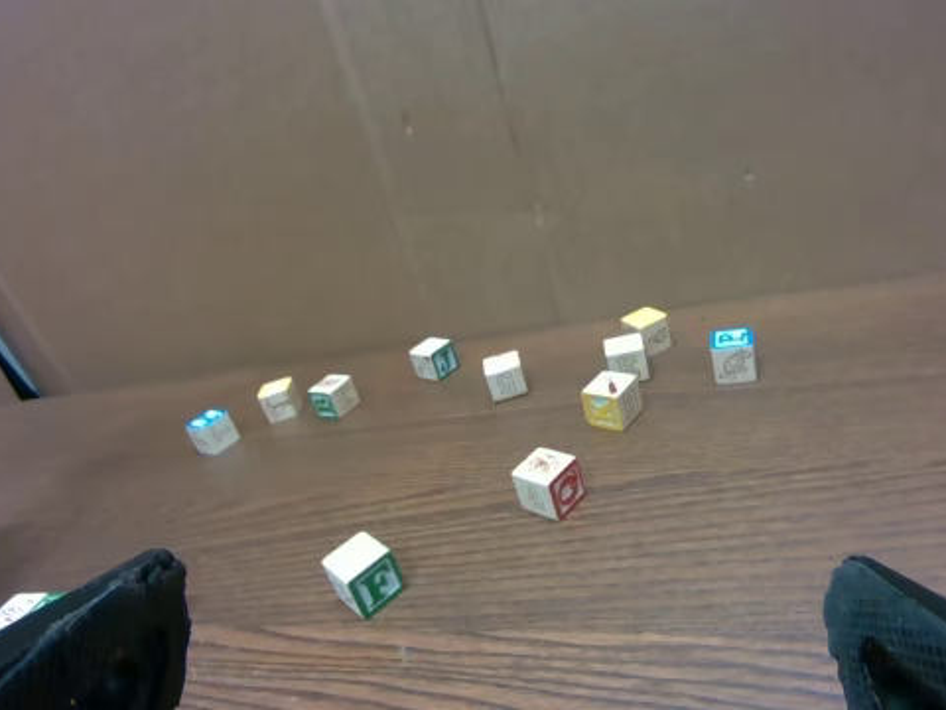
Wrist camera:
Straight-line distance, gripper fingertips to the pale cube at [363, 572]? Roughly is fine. 28 centimetres
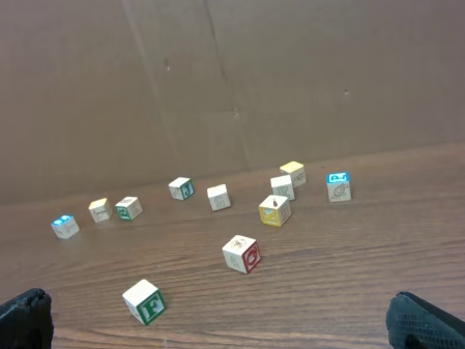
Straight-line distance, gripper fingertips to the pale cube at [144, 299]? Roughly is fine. 28 centimetres
